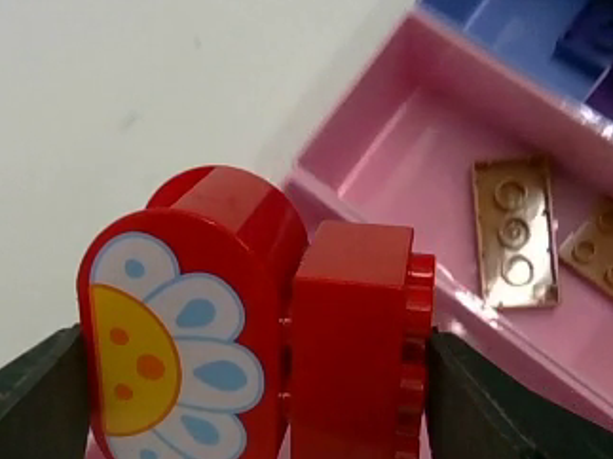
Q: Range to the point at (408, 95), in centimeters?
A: Somewhere near 33.5 centimeters.
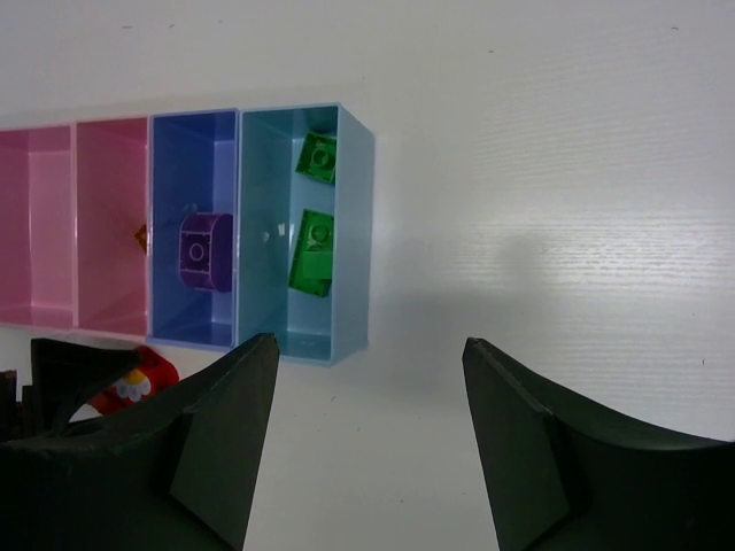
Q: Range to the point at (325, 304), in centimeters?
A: Somewhere near 36.3 centimeters.
